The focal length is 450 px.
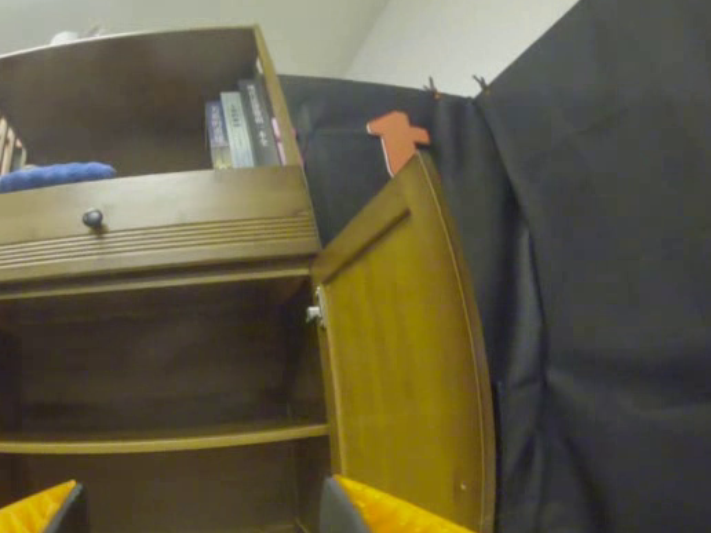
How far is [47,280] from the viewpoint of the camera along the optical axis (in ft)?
1.42

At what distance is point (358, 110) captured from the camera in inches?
48.09

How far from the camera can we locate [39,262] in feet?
1.40

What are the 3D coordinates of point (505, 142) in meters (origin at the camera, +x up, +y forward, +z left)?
(0.438, 1.318, -0.504)

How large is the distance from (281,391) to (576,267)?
2.643 ft

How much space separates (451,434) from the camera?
0.29 meters

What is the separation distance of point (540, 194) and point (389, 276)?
0.98 meters

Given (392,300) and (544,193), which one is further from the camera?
(544,193)

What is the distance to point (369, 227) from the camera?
39.7 cm

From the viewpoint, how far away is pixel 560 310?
1.07 metres

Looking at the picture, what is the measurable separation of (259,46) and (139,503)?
3.495ft

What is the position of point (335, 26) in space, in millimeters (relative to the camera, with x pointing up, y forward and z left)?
(1554, 2229, -18)

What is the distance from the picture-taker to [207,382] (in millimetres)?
791

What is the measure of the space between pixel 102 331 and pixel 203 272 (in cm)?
41.4

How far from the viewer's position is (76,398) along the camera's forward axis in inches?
27.23

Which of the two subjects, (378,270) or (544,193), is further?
(544,193)

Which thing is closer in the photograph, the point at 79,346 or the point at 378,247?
the point at 378,247

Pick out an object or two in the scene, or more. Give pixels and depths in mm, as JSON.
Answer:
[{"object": "small knob", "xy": [94, 221], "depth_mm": 457}]
